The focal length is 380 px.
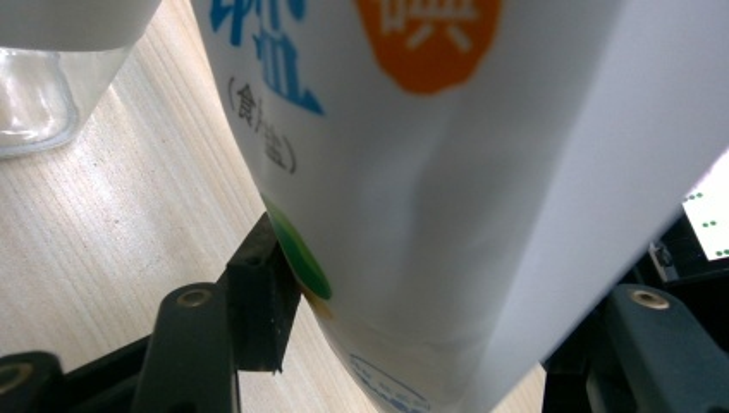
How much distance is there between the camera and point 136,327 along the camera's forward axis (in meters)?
0.143

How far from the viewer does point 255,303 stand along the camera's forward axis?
0.074 meters

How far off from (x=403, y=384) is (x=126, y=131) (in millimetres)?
164

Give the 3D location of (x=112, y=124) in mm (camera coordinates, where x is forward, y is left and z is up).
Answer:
(164, 111, 36)

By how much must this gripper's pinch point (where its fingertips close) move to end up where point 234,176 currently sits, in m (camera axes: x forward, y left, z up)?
(0.091, 0.079, 0.023)

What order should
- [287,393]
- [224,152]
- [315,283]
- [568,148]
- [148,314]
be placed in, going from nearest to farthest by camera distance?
[568,148] < [315,283] < [148,314] < [287,393] < [224,152]

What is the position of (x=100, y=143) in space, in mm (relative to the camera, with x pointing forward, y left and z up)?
(158, 112, 26)

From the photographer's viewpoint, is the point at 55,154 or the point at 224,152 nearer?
the point at 55,154

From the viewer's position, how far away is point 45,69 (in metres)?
0.151

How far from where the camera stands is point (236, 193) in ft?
0.657

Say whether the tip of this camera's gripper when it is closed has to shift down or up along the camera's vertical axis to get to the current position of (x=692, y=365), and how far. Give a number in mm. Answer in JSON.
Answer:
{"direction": "down", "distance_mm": 16}

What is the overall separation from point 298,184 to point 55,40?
0.260 feet

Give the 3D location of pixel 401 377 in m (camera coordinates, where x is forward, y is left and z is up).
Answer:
(0.074, -0.007, -0.034)

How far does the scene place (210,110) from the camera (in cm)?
20.7

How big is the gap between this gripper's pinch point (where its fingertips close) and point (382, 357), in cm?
4.7

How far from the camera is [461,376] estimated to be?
68 millimetres

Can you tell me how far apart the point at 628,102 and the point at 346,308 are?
5.1cm

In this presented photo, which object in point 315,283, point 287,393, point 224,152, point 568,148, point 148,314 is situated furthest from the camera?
point 224,152

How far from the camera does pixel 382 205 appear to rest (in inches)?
1.97

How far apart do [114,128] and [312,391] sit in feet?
0.513

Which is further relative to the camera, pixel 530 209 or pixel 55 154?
pixel 55 154

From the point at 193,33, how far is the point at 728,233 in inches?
34.11

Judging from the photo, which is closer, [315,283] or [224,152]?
[315,283]

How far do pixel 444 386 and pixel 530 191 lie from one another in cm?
4.6

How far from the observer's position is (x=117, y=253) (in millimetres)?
148

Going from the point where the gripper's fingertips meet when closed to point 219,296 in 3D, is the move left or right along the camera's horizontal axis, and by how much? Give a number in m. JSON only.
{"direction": "left", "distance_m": 0.036}

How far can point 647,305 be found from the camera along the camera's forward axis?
66 mm
